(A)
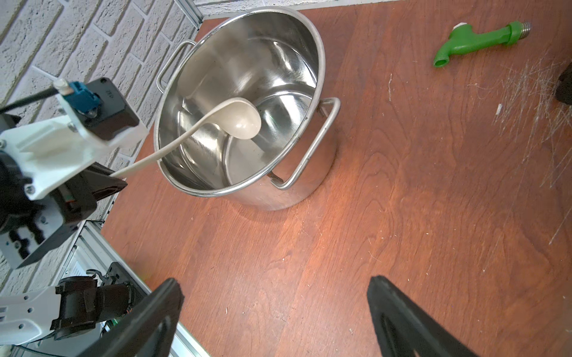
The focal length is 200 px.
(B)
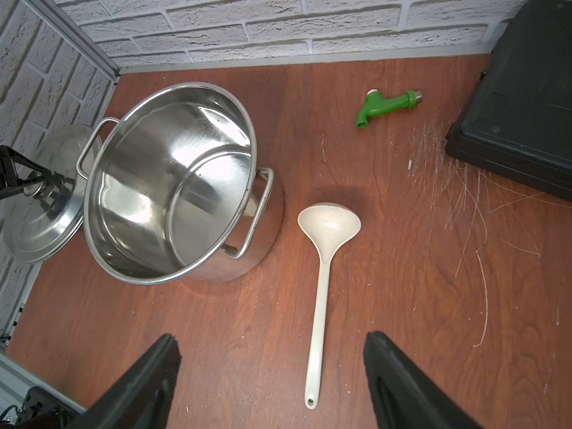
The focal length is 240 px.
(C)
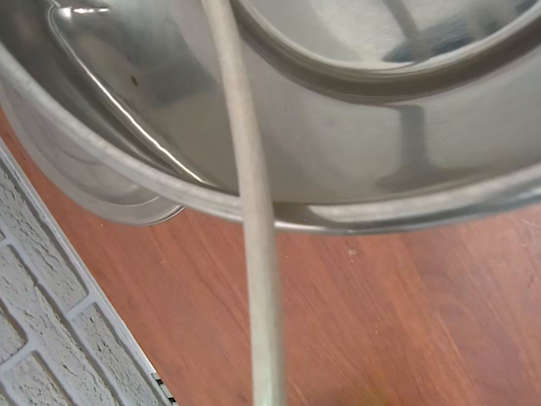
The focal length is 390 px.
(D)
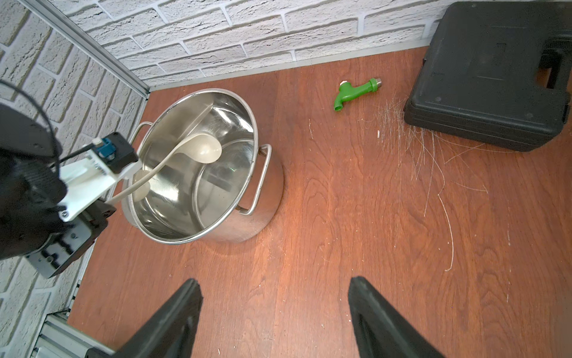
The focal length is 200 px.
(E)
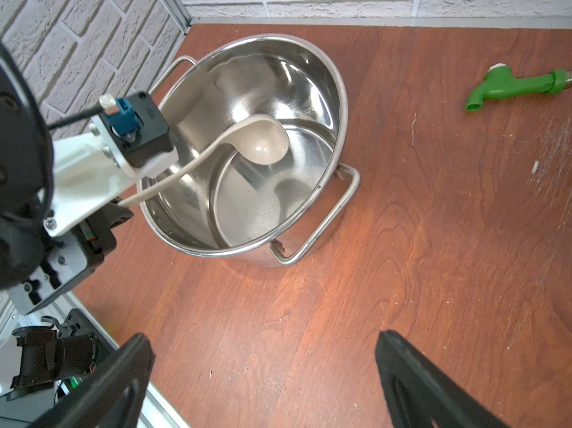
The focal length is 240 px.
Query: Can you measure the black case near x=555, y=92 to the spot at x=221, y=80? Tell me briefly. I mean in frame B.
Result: The distance is about 56.8 cm.
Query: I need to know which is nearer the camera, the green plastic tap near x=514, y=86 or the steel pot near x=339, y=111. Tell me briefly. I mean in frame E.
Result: The steel pot is closest.
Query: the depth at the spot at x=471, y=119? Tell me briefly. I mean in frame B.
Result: The camera is 33.8 cm from the spot at x=471, y=119.
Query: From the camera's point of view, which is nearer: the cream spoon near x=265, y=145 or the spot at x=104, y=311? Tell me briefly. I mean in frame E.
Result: The cream spoon near x=265, y=145.
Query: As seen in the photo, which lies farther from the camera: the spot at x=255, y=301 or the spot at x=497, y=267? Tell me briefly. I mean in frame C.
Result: Looks like the spot at x=497, y=267.
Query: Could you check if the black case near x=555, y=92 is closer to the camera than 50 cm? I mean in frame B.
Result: Yes
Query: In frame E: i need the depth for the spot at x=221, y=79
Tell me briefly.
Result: Looks like 37.5 cm.
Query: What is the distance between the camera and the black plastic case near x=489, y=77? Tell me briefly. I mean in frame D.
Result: About 32.6 cm from the camera.
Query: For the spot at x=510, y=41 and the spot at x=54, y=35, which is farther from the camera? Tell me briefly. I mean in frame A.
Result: The spot at x=54, y=35 lies farther out.
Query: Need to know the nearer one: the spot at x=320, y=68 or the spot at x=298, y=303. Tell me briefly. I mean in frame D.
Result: Should be the spot at x=298, y=303.
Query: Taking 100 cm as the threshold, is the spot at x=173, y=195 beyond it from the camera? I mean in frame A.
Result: No
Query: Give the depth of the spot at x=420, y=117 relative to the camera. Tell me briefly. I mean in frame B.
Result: 42.3 cm, roughly.
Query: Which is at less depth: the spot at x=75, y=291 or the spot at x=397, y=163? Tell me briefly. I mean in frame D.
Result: The spot at x=397, y=163 is closer to the camera.
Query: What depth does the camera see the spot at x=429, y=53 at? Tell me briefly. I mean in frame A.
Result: Looks like 34.5 cm.
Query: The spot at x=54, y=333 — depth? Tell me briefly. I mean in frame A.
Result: Its depth is about 32.8 cm.
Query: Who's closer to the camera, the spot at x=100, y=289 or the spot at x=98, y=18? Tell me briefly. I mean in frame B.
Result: That's the spot at x=100, y=289.
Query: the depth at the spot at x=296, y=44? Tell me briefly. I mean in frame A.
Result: It's roughly 32.0 cm from the lens.
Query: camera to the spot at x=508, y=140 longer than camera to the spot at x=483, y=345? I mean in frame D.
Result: Yes
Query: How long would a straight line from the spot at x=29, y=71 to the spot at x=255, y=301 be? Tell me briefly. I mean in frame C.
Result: ~10.5 cm
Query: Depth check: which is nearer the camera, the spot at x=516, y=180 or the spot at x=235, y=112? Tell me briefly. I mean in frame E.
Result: The spot at x=516, y=180, by the look of it.
